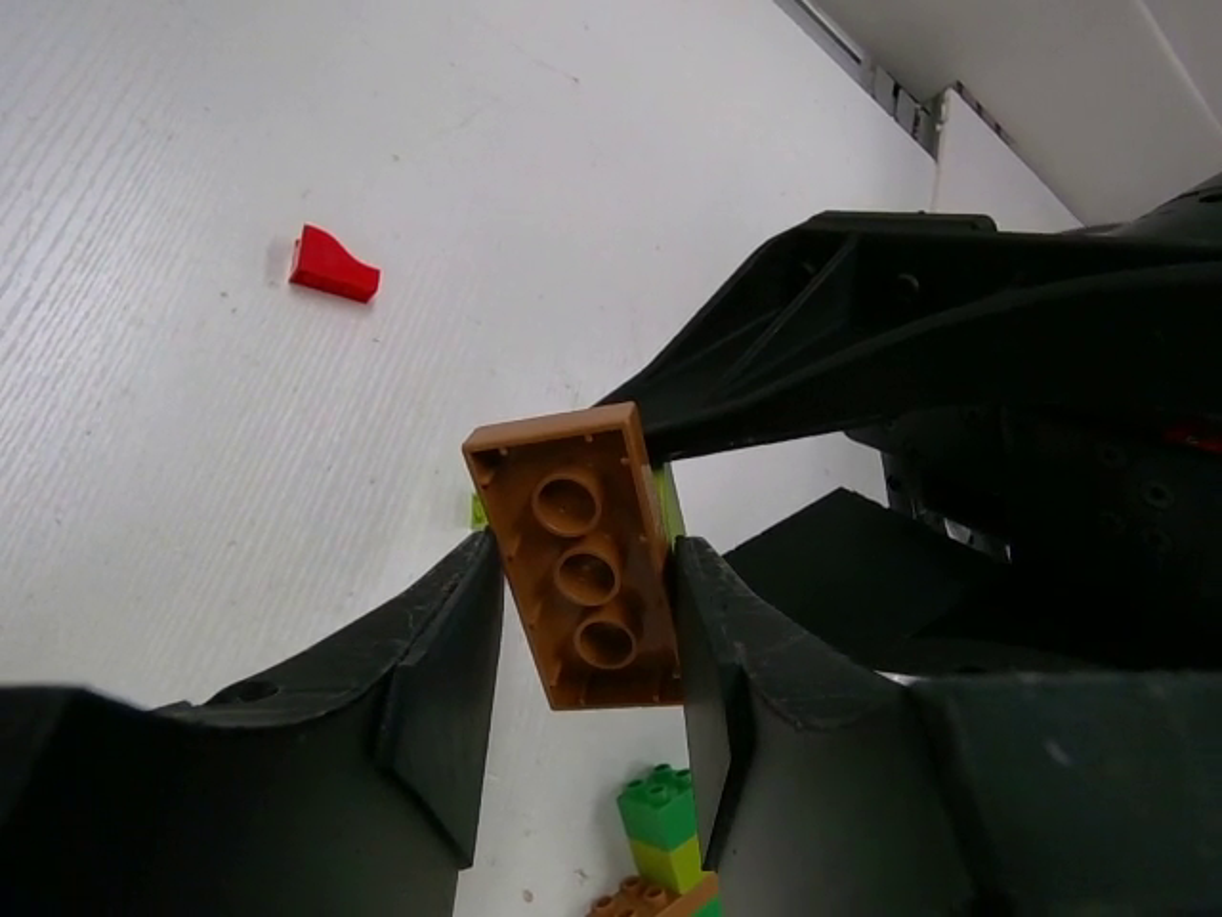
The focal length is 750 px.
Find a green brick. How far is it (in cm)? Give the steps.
Position in the image: (655, 803)
Endpoints: (651, 770), (662, 851)
Apparent size = sqrt((662 - 651)**2 + (851 - 770)**2) = 82 px
Physical size ~ 3.5 cm
Depth = focal length * physical size / apparent size = 750 * 3.5 / 82 = 32.0 cm
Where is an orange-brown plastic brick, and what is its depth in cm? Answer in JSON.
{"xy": [562, 478], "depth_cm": 13.4}
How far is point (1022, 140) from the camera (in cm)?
66.6
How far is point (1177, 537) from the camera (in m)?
0.131
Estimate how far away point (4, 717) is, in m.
0.033
